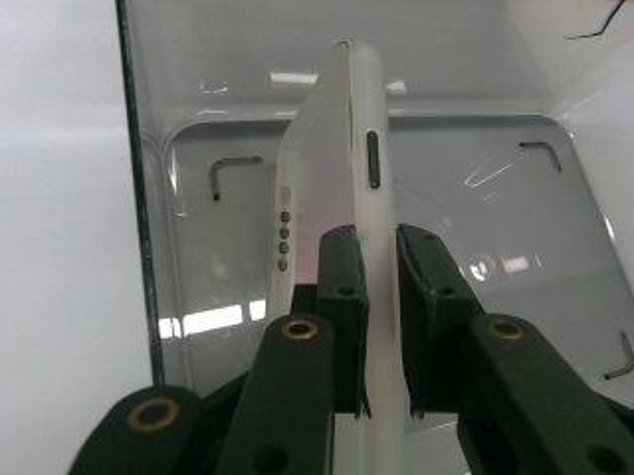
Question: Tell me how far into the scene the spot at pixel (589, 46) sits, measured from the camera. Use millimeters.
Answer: 278 mm

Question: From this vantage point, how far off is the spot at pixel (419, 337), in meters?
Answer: 0.080 m

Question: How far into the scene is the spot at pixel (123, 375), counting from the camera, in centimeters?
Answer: 15.1 cm

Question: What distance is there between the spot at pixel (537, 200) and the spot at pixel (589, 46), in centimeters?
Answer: 13.7 cm

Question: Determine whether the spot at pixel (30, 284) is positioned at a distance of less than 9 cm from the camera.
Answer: no

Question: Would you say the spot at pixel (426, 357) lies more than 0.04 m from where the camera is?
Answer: yes

